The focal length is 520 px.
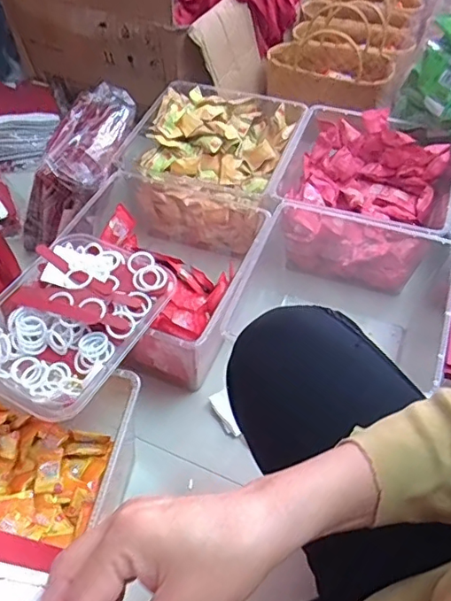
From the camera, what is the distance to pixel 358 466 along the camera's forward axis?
28.8 cm

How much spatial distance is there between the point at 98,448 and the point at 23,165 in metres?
0.78

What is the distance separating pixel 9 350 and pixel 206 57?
0.81 m

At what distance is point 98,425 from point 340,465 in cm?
58.8

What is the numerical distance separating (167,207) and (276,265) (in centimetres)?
24.5

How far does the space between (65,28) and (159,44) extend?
0.25 m

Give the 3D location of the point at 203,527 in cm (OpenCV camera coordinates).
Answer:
(-1.1, 11.2, 24.8)

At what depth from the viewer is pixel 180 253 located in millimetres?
1112

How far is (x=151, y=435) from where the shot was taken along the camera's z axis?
830 millimetres

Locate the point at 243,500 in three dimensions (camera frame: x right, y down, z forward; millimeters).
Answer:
(9, 105, 266)

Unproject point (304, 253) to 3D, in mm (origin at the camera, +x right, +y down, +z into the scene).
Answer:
(152, -89, 1012)

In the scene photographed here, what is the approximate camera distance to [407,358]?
972 millimetres

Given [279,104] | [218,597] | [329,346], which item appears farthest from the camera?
[279,104]

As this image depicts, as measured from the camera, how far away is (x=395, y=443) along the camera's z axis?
0.30 metres

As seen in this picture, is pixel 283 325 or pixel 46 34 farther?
pixel 46 34

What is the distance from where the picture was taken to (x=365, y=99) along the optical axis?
1.20 metres

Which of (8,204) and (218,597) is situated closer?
(218,597)

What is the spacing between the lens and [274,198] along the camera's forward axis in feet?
2.98

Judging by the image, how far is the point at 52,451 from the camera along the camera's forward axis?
0.76 m

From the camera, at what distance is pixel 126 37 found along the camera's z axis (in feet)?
3.94

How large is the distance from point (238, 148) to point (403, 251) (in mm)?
393

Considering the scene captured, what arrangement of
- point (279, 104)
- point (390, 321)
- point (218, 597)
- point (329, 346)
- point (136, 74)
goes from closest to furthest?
point (218, 597) → point (329, 346) → point (390, 321) → point (279, 104) → point (136, 74)
